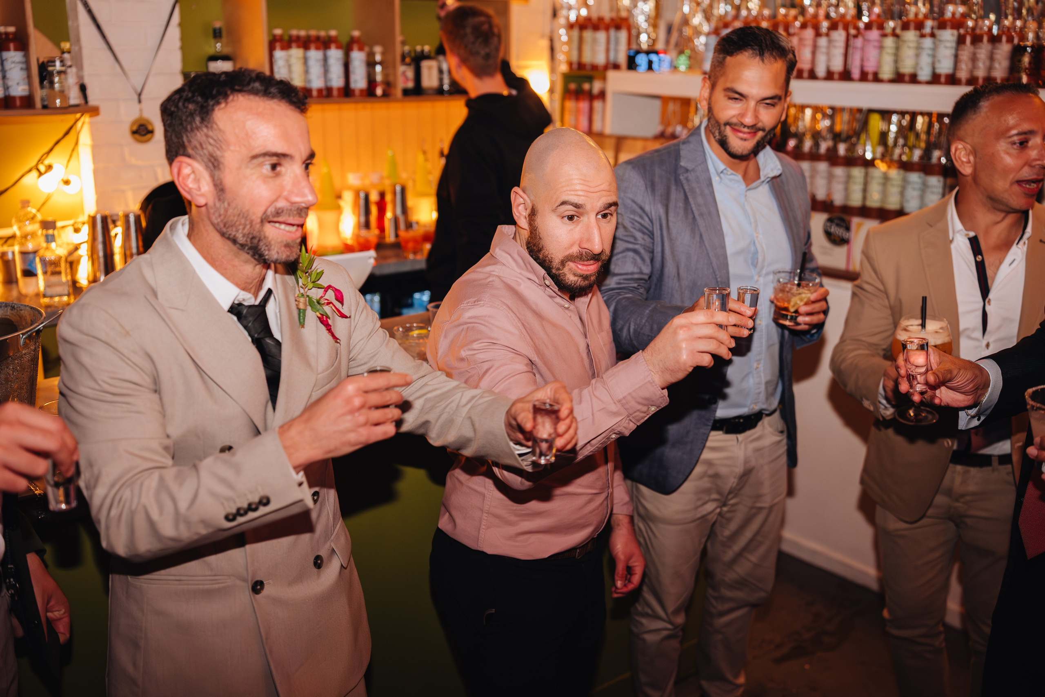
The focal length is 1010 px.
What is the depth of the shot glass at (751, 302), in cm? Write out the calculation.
Edges: (757, 287), (751, 332)
Physical size ≈ 8.0 cm
Size in the image = √((757 - 751)² + (332 - 287)²) = 45 px
Depth = focal length · physical size / size in the image = 1010 · 8.0 / 45 = 179.6 cm
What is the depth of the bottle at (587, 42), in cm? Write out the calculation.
Edges: (587, 15), (587, 70)
Physical size ≈ 22.8 cm
Size in the image = 70 - 15 = 55 px
Depth = focal length · physical size / size in the image = 1010 · 22.8 / 55 = 418.7 cm
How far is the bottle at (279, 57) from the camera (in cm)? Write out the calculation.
Edges: (278, 27), (280, 79)
Physical size ≈ 18.1 cm
Size in the image = √((280 - 278)² + (79 - 27)²) = 52 px
Depth = focal length · physical size / size in the image = 1010 · 18.1 / 52 = 351.6 cm
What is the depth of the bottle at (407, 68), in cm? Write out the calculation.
Edges: (405, 41), (408, 95)
Physical size ≈ 20.6 cm
Size in the image = √((408 - 405)² + (95 - 41)²) = 54 px
Depth = focal length · physical size / size in the image = 1010 · 20.6 / 54 = 385.3 cm
